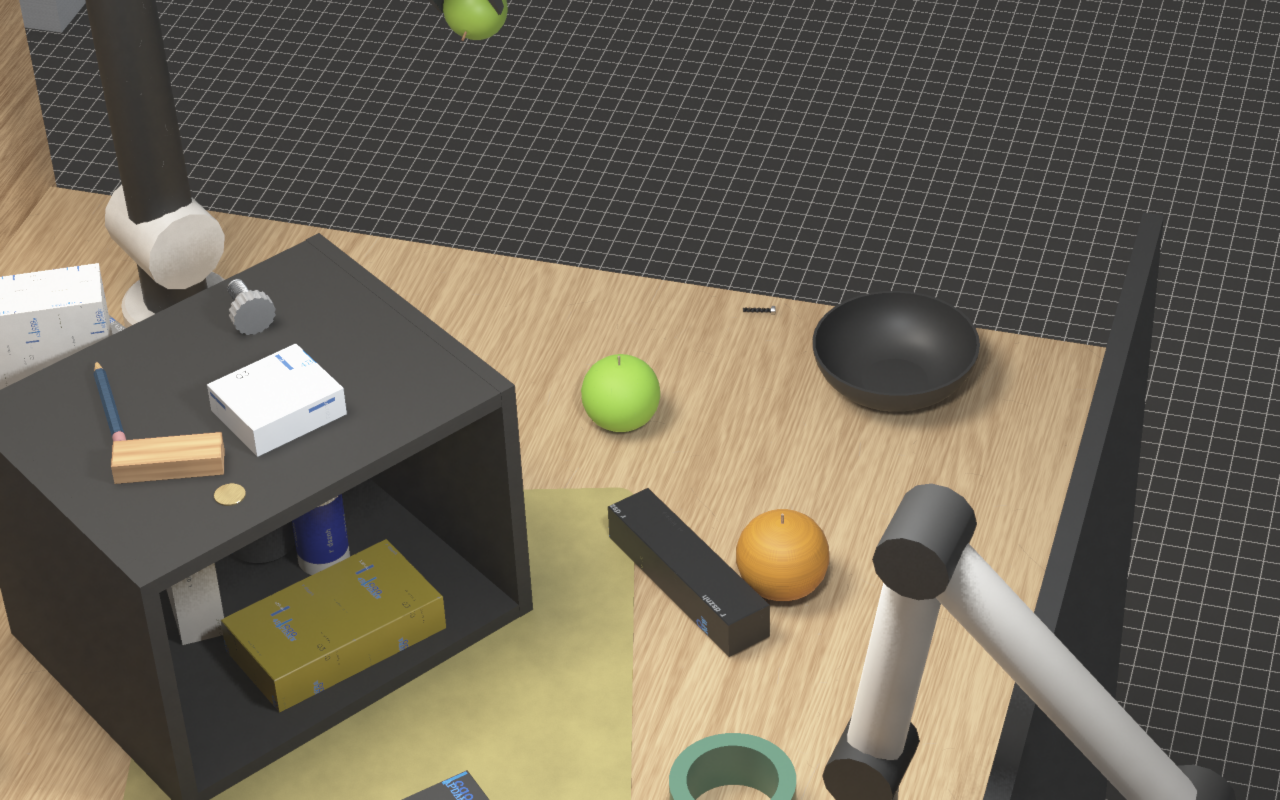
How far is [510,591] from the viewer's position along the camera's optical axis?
8.522ft

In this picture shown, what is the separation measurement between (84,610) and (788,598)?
0.62 metres

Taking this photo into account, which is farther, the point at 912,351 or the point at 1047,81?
the point at 1047,81

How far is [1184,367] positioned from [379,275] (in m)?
1.51

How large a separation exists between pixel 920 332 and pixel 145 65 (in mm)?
795

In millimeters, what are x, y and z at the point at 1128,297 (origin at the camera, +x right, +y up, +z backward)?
(449, 94, -2674)

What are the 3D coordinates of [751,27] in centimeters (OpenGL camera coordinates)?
(18.5, 61.7, -481.5)

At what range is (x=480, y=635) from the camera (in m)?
2.58

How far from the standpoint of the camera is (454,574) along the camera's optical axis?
2.63 metres

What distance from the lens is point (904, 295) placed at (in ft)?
9.42

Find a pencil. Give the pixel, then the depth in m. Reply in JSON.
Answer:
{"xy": [108, 403], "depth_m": 2.430}

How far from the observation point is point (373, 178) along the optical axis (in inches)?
178.03

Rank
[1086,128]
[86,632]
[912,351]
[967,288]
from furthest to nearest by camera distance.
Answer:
[1086,128] > [967,288] > [912,351] > [86,632]

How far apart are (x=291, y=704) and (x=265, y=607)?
0.10 m

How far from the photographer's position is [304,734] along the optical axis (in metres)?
2.49

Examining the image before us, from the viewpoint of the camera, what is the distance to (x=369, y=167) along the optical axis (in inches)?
178.94

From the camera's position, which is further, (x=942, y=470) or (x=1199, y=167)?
(x=1199, y=167)

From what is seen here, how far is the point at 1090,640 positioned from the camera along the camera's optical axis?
2720 millimetres
